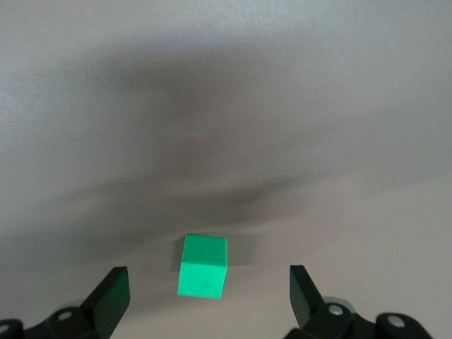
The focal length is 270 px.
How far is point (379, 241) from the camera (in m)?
0.25
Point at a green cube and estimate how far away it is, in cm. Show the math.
Pixel: (205, 254)
Endpoints: (200, 296), (207, 236)
Size in the image = sqrt((207 - 200)**2 + (296 - 236)**2) = 60 px
Actual size ~ 4.9 cm
Depth = focal length * actual size / size in the image = 270 * 4.9 / 60 = 22.1 cm
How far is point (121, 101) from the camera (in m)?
0.19
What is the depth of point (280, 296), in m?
0.28
